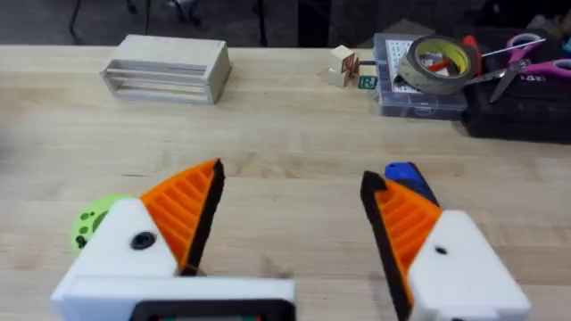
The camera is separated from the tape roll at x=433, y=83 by 487 mm.
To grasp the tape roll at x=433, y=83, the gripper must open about 99 mm.
